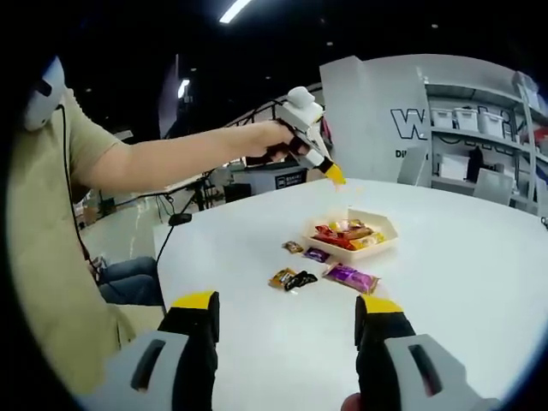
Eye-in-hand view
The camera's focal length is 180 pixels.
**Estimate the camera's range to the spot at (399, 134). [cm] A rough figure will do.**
approx. 195 centimeters

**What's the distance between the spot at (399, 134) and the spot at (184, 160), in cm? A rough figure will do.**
approx. 265 centimeters

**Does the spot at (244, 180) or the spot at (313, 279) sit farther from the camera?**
the spot at (244, 180)

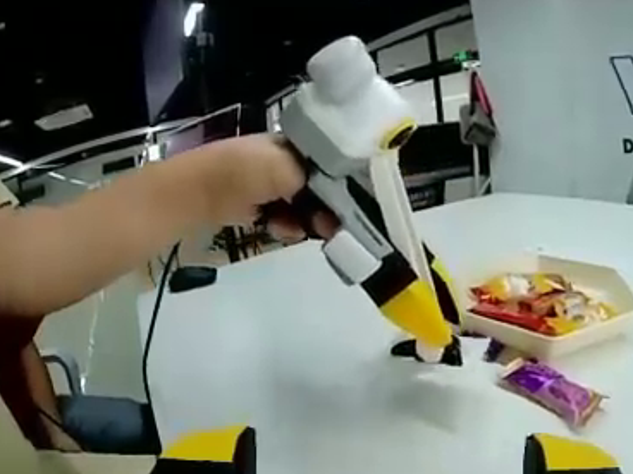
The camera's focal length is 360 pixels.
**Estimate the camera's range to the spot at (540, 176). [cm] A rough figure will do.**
approx. 226 centimeters

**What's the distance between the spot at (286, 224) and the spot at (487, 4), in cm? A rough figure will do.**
approx. 296 centimeters

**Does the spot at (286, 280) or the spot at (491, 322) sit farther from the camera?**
the spot at (286, 280)

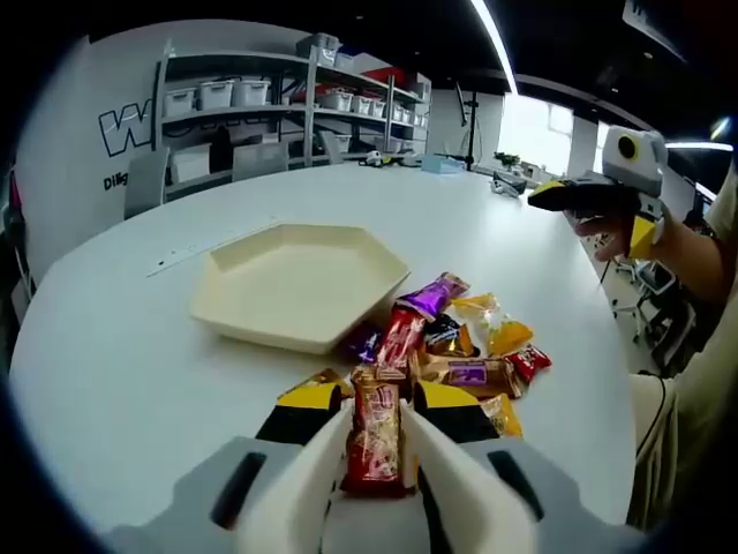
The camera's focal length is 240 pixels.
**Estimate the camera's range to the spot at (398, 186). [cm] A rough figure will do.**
approx. 74 centimeters

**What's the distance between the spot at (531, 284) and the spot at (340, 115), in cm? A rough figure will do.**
approx. 298 centimeters

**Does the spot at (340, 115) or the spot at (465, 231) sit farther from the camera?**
the spot at (340, 115)

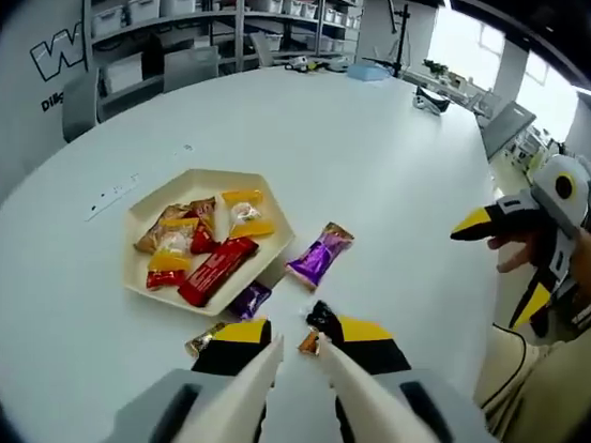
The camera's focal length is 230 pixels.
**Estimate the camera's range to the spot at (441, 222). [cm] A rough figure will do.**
approx. 30 centimeters

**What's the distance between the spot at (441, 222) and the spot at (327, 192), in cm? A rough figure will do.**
approx. 19 centimeters

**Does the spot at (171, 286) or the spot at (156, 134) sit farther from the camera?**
the spot at (156, 134)

